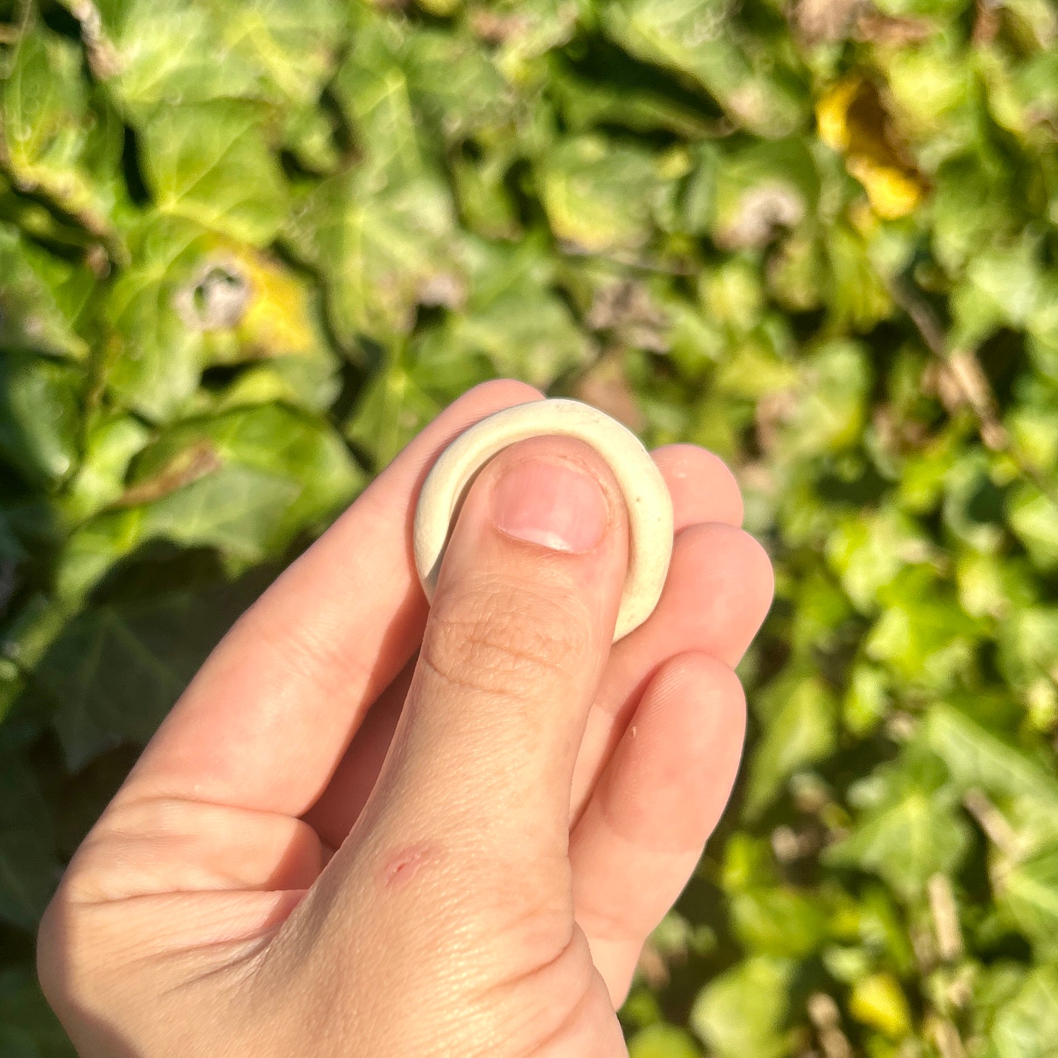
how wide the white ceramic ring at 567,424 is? About 0.028 m
